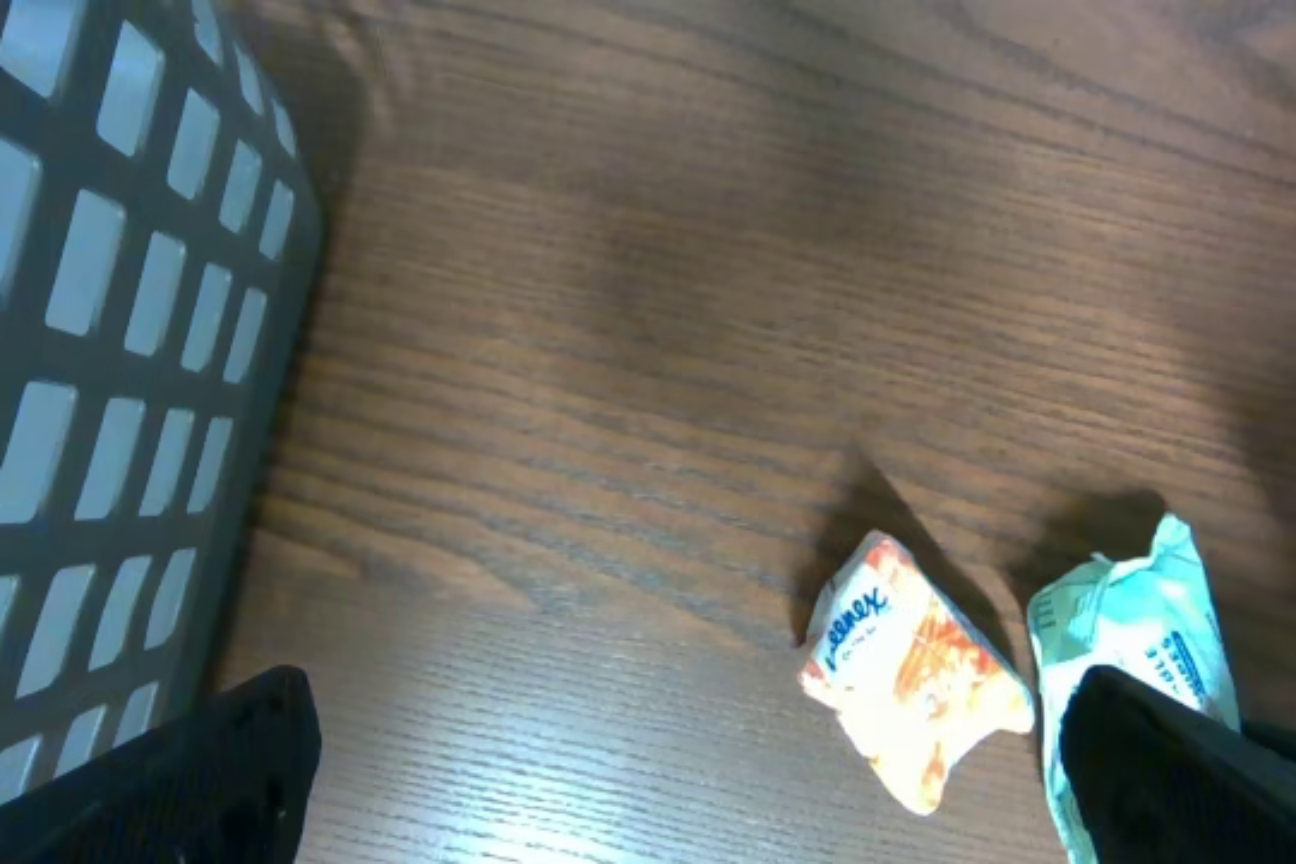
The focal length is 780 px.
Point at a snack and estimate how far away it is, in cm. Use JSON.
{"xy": [908, 673], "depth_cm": 21.5}
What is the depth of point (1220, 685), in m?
0.218
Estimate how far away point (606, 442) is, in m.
0.261
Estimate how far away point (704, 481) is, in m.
0.261
